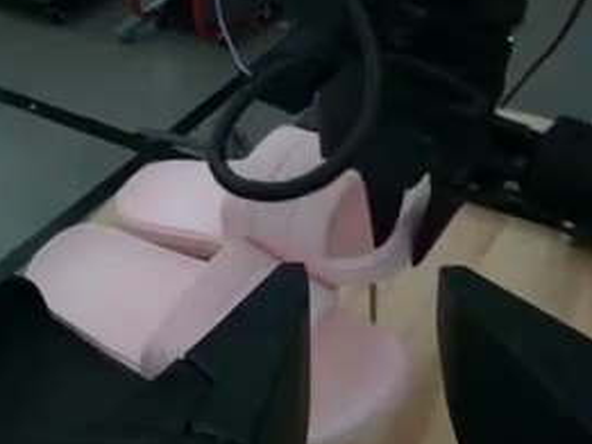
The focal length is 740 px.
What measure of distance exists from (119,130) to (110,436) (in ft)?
8.160

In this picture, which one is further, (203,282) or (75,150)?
(75,150)

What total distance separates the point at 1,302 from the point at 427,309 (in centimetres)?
37.7

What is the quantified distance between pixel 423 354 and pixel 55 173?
1901mm

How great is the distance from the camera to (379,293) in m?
0.688

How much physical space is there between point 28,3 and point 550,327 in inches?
137.09

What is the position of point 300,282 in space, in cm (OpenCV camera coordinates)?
(0.1, 0.8, 9.9)

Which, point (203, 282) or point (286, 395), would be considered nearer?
point (286, 395)

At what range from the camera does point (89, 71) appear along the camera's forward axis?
276.4 centimetres

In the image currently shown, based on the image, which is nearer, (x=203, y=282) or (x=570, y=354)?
(x=570, y=354)

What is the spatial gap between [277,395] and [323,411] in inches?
12.93

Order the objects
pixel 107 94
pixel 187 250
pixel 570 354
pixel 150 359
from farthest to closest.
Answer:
pixel 107 94 > pixel 187 250 > pixel 150 359 > pixel 570 354

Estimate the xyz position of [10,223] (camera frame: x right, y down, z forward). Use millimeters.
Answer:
(-825, 1, 2139)

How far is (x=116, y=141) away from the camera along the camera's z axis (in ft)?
7.920

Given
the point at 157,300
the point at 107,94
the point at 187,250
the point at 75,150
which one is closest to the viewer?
the point at 157,300

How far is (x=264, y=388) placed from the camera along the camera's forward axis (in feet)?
0.227

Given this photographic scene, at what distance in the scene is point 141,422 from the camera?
0.064 m

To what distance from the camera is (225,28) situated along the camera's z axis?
2.800 meters

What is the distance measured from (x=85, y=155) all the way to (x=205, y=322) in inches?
82.23

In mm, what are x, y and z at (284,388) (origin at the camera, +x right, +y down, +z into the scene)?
(-1, 17, 76)

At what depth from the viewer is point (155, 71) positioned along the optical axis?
2.742 meters

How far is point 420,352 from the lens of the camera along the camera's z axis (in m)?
0.635

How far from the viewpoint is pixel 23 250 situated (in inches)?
80.36
